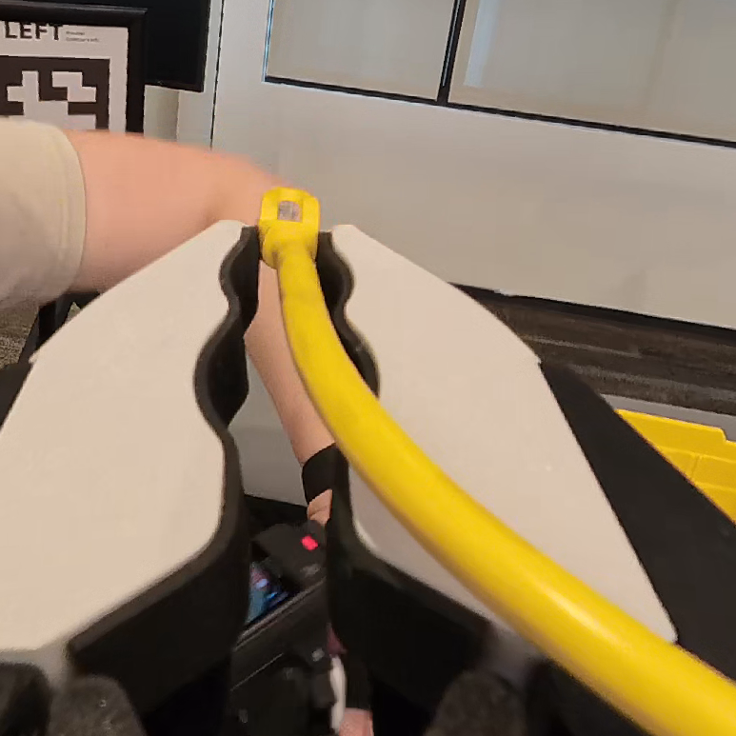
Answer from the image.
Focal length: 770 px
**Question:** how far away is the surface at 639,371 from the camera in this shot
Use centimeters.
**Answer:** The surface at 639,371 sits about 284.0 cm away.

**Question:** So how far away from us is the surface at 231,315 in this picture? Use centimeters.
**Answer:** 10.2 cm.

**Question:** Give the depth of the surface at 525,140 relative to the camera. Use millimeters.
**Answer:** The depth is 2924 mm.

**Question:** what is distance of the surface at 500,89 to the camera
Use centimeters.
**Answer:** Roughly 290.1 cm from the viewpoint.

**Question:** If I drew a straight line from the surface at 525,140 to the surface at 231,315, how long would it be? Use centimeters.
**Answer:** About 302.6 cm.

